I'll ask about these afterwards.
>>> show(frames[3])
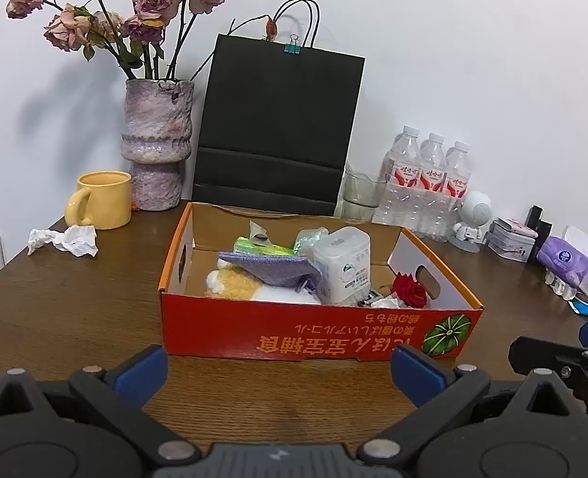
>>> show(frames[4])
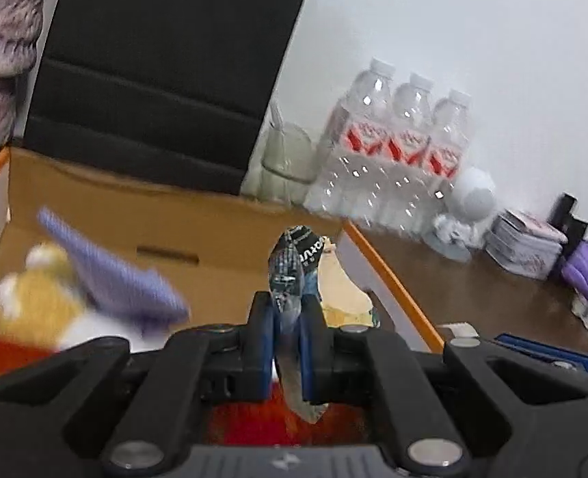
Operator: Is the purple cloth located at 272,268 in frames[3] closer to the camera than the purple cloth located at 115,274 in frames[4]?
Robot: No
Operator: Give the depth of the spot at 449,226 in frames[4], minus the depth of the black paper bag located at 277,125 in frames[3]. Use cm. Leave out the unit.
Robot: 16.8
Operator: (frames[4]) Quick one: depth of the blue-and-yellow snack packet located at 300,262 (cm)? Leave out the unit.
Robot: 15.0
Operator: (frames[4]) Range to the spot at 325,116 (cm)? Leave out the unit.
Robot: 67.8
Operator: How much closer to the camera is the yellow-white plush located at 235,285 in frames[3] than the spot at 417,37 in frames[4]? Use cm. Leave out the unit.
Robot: 31.5
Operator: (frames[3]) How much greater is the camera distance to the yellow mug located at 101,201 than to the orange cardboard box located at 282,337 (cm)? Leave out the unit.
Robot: 18.2
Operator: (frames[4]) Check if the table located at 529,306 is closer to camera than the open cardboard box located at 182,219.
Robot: No
